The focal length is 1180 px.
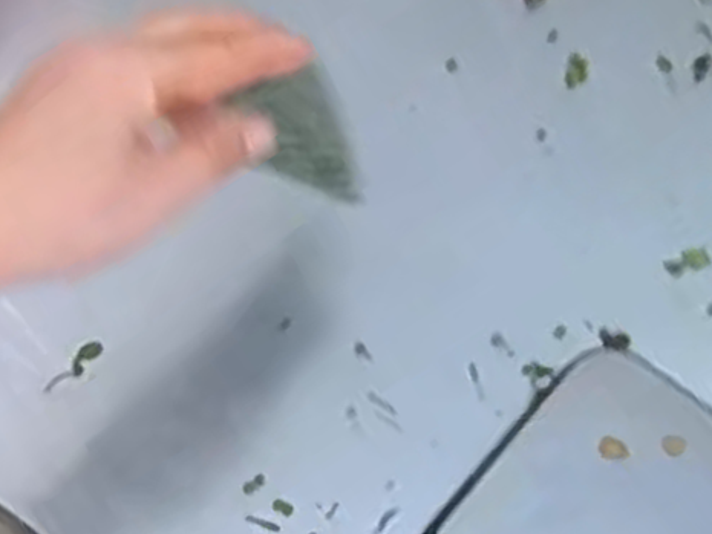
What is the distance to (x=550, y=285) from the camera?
0.624 metres

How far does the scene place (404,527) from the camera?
55.1cm

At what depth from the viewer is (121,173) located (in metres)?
0.396

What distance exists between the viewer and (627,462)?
52.7cm

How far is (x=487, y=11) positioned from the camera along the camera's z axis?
2.311 ft

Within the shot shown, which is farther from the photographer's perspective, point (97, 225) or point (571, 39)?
point (571, 39)

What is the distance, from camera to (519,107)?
0.676 meters

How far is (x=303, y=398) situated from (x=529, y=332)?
120 mm

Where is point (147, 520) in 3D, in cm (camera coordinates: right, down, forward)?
(-10.0, 12.2, 55.2)

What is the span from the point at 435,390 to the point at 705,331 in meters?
0.145

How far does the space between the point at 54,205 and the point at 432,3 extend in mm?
371

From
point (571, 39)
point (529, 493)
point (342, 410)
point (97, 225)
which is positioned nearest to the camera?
point (97, 225)

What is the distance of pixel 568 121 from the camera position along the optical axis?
2.212 ft

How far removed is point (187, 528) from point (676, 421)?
0.229 meters

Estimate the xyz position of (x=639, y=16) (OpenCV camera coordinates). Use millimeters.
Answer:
(161, -142, 709)

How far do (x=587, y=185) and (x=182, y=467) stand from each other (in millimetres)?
265

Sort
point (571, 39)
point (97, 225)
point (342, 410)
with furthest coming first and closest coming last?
point (571, 39), point (342, 410), point (97, 225)

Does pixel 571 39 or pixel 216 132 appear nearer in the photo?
pixel 216 132

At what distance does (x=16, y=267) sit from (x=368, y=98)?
31.6 centimetres

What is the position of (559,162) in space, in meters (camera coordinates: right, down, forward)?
(0.109, -0.055, 0.660)

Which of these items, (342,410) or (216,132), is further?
(342,410)

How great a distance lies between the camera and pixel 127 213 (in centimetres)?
40.6

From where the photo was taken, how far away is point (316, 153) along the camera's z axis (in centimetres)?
52.9
